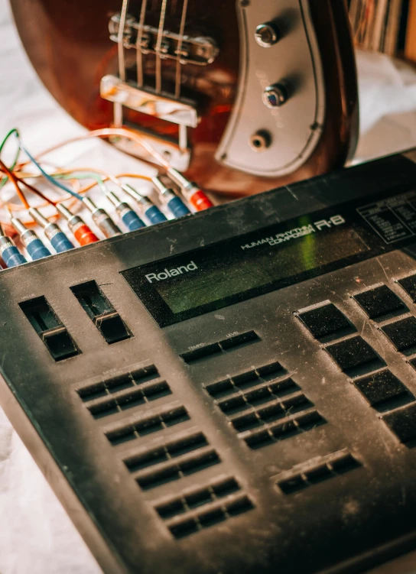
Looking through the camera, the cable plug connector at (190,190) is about 66.7 cm away.
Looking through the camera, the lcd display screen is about 59.4 cm away.
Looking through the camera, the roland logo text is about 58.9 cm away.
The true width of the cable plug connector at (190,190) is 1.1 cm.
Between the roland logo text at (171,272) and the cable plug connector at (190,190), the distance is 9.4 cm.
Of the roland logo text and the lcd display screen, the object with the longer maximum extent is the lcd display screen.
